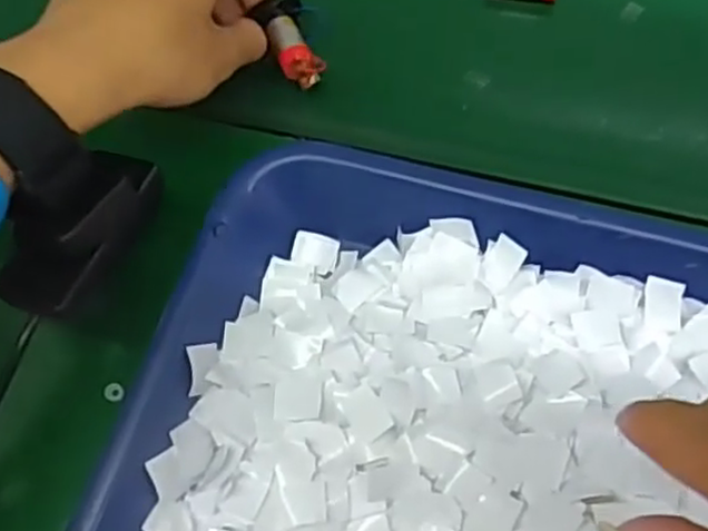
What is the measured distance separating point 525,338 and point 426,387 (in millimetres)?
45

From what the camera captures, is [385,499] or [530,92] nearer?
[385,499]

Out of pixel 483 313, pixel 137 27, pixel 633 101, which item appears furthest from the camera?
pixel 633 101

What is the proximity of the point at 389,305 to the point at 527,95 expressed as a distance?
13.7 cm

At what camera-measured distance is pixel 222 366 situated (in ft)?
1.05

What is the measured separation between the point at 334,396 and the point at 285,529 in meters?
0.05

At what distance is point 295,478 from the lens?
0.997ft

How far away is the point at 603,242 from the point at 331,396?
12.7 centimetres

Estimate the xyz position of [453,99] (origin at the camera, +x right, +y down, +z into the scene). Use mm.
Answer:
(50, -83, 388)

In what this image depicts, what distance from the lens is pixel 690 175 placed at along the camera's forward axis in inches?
14.22

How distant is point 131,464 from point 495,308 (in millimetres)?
152

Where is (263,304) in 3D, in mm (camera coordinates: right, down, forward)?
(-38, 16, 340)

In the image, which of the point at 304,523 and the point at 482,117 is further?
the point at 482,117

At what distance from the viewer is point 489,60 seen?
39.6 cm

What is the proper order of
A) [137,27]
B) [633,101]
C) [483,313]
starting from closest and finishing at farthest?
[137,27] < [483,313] < [633,101]

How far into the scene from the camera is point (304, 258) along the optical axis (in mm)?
350

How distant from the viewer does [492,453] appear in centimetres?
29.6

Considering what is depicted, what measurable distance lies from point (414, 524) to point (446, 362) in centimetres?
6.2

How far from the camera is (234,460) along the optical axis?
1.024 ft

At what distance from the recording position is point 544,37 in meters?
0.40

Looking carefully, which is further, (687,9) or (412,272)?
(687,9)

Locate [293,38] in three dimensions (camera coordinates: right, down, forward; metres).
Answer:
(-0.029, -0.112, 0.385)

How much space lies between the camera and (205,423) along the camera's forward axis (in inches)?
12.39
